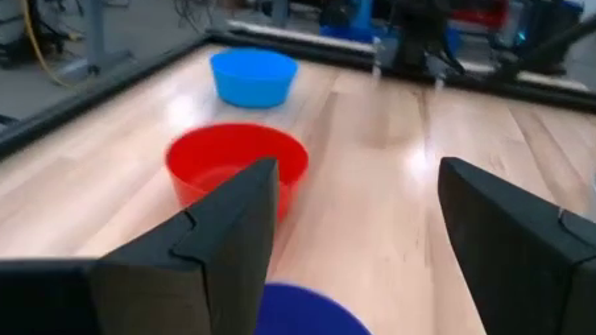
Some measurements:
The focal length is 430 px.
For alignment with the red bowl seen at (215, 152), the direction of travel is left.
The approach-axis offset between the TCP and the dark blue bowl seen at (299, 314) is 3.6 inches.
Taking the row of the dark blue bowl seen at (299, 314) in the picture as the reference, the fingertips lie above it.
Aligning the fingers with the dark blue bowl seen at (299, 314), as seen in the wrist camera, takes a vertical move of 5.5 inches down.
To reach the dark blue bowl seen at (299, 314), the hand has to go left.
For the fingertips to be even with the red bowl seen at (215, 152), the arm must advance 10.6 inches.
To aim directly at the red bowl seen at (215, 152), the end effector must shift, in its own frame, down.
